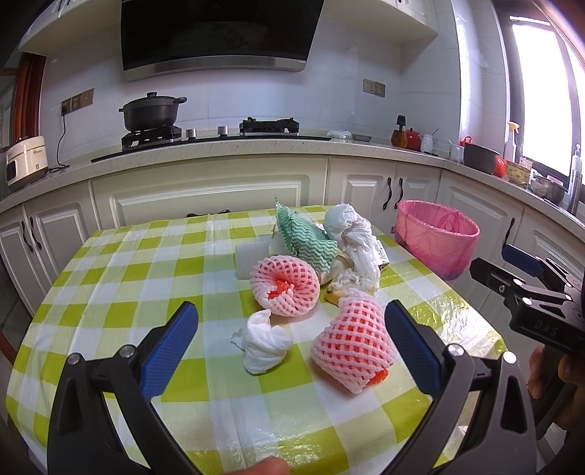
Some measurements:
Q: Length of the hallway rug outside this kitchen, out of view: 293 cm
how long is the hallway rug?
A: The hallway rug is 293 cm long.
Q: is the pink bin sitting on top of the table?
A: No, the pink bin is behind the table, near the cabinets.
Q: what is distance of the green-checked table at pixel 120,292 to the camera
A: 303 millimeters
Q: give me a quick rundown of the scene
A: It's a kitchen with a table in the middle holding a group of bagged and net-wrapped items on a striped cloth. Behind it, a counter with pale cabinets runs along the wall and round to a window on the right. A pink bin stands past the table, and another black gripper device reaches in from the right.
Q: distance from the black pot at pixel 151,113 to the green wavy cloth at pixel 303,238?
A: 726 millimeters
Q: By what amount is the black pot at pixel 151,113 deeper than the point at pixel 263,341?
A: 381 millimeters
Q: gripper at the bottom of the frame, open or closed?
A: Open
